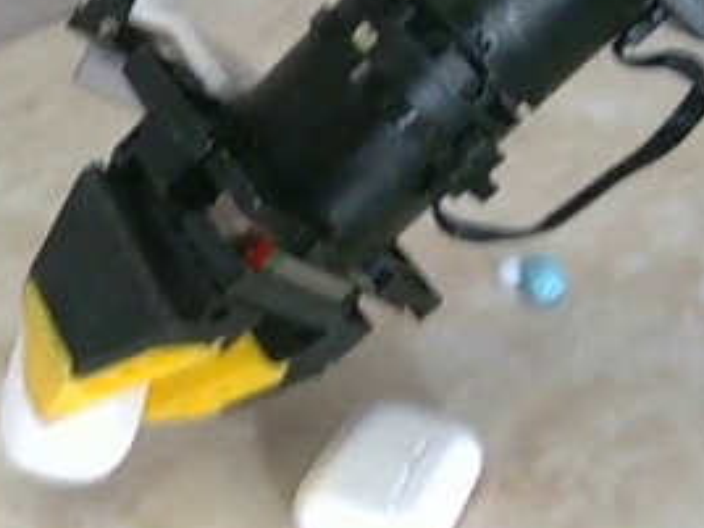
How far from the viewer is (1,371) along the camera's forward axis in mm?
369

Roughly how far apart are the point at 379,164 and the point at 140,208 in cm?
6.7

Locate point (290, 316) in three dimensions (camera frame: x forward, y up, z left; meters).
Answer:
(0.264, -0.013, 0.016)

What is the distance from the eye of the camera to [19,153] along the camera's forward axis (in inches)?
19.71

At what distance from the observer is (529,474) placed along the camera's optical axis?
33.5 centimetres

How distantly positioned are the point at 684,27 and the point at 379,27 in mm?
74

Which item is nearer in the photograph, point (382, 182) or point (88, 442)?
point (382, 182)

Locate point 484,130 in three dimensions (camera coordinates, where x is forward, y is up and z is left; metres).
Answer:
(0.256, 0.033, -0.032)

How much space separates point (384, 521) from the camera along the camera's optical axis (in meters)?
0.293

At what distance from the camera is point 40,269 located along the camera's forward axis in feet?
0.910

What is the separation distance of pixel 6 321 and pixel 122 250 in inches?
6.05

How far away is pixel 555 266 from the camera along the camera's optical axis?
403 millimetres

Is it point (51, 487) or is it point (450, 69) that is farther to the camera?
point (51, 487)

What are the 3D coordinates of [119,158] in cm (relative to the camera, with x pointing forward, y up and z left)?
(28.0, 2.9, 6.4)

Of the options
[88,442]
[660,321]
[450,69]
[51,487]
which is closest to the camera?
[450,69]

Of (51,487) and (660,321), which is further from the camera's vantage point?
(660,321)

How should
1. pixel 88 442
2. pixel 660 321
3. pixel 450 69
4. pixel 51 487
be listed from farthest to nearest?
1. pixel 660 321
2. pixel 51 487
3. pixel 88 442
4. pixel 450 69

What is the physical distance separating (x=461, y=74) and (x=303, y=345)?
3.42 inches

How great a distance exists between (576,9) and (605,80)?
13.12 inches

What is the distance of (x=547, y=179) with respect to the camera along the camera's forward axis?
480 millimetres

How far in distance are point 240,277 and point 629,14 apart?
4.40 inches

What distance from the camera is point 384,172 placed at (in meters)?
0.253

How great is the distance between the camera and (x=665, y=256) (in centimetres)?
43.2
